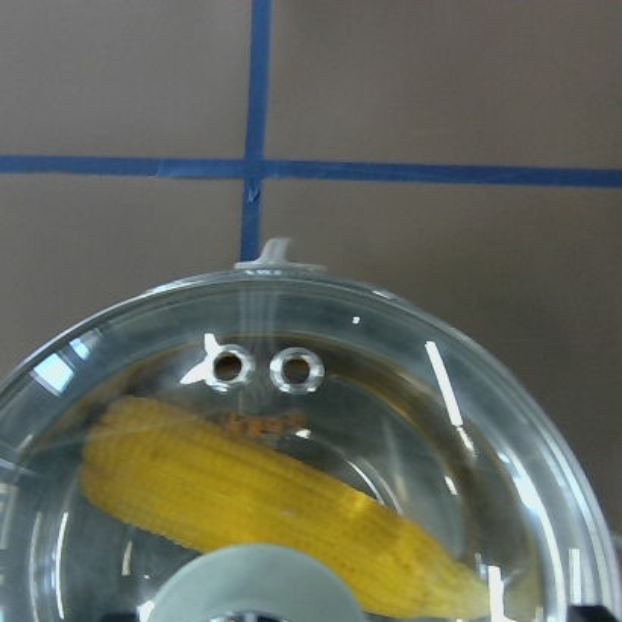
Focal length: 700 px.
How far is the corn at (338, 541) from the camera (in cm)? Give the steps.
Physical size ≈ 16.7 cm
Endpoints: (89, 439), (487, 602)
Size in the image = √((487 − 89)² + (602 − 439)²) = 430 px
Distance = focal length × physical size ÷ size in the image = 700 × 16.7 ÷ 430 = 27.2 cm
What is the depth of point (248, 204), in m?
0.37
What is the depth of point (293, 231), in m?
0.37
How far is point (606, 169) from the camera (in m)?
0.38
